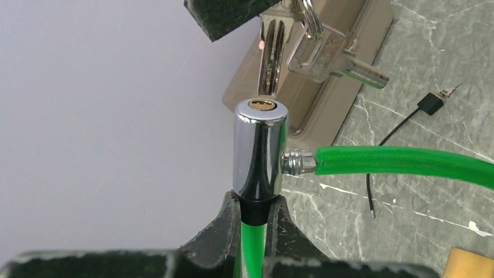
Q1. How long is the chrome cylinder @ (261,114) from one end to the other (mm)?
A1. roughly 43 mm

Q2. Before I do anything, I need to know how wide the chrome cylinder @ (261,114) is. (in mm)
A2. roughly 20 mm

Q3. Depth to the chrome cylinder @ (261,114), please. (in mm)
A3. roughly 110 mm

